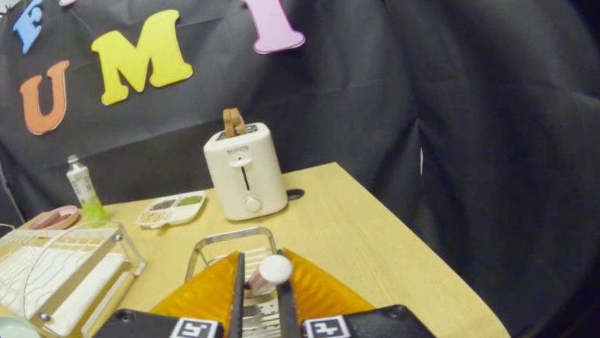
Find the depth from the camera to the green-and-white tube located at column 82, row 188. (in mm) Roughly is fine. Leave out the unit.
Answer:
424
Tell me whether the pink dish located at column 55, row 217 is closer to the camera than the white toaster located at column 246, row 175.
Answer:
No.
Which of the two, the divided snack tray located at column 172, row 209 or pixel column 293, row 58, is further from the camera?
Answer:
pixel column 293, row 58
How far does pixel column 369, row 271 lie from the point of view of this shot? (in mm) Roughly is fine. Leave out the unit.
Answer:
248
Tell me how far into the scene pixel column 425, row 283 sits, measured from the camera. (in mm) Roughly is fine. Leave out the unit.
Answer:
202
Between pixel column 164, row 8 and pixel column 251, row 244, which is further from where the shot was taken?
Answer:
pixel column 164, row 8
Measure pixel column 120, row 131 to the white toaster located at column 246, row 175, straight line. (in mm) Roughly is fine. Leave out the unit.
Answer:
553
